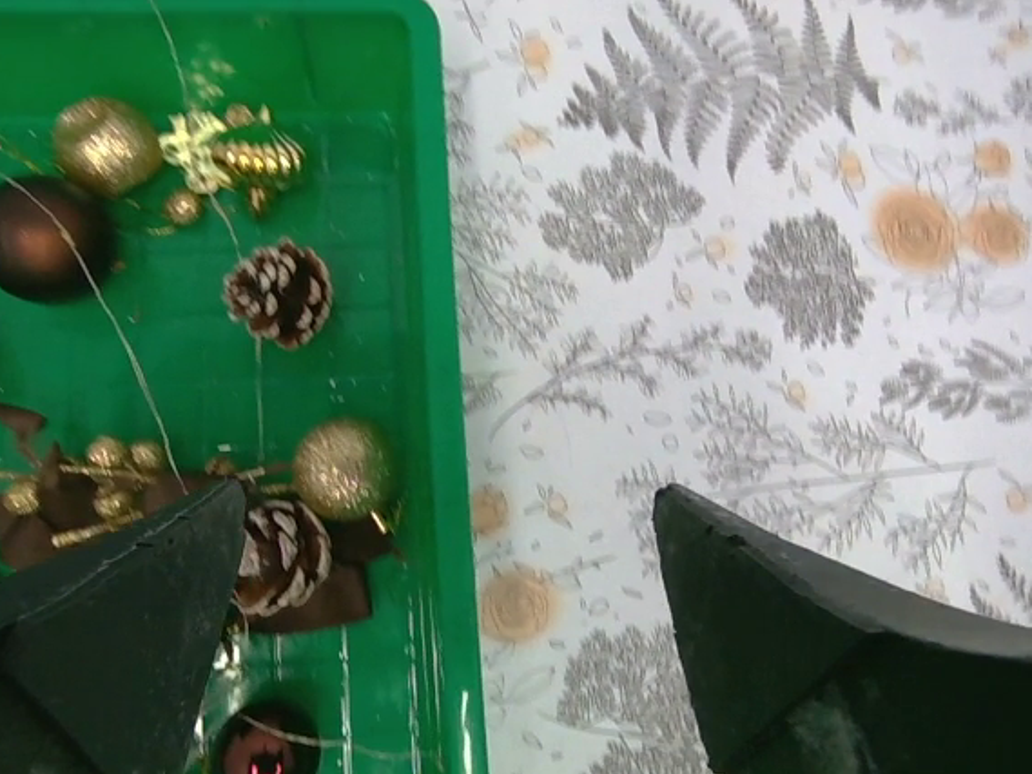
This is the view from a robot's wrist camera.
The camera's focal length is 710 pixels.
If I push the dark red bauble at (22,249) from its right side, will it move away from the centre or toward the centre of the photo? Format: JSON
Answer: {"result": "away from the centre"}
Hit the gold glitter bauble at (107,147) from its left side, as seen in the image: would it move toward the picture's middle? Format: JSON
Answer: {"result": "yes"}
